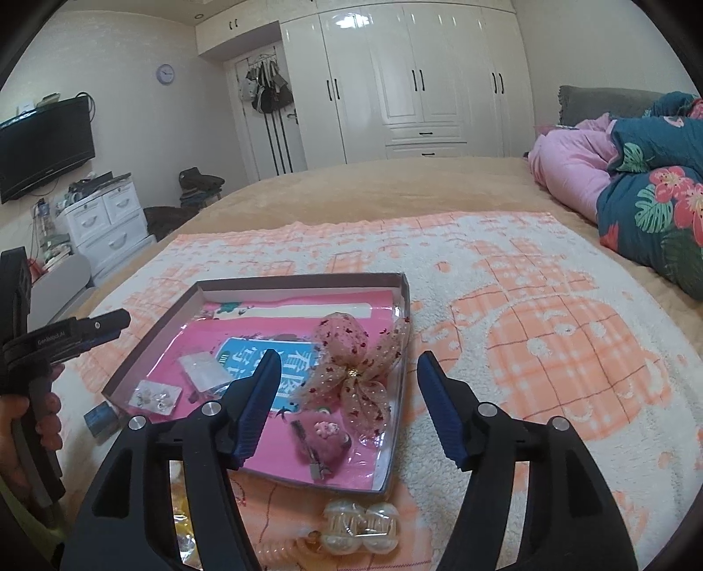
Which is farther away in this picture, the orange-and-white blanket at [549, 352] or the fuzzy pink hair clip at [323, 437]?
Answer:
The orange-and-white blanket
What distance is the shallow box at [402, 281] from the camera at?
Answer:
~285 mm
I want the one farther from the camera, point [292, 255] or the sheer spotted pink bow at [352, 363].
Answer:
Point [292, 255]
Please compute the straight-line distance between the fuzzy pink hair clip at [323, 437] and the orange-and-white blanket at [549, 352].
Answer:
~217 mm
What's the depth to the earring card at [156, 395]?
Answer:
~214 mm
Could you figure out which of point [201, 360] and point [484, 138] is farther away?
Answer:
Point [484, 138]
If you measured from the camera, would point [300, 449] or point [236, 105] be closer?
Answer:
Point [300, 449]
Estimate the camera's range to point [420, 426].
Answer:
~178 mm
